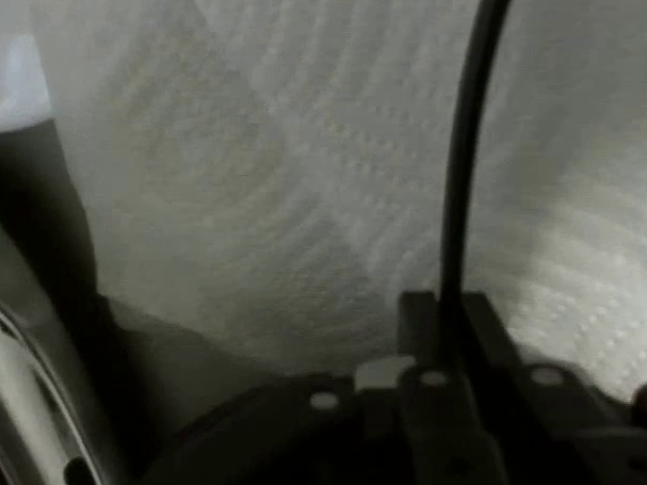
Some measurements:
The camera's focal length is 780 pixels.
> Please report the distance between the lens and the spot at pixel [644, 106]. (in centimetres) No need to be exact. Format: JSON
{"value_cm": 14}
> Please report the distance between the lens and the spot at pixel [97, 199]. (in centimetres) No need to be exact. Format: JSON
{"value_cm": 19}
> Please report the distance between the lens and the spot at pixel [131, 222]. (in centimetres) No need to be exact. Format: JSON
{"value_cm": 20}
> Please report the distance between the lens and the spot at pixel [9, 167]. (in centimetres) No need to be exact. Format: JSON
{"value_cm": 20}
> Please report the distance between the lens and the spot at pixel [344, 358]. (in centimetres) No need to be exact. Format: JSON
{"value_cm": 20}
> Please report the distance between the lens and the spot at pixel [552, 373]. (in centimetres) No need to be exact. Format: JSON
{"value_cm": 13}
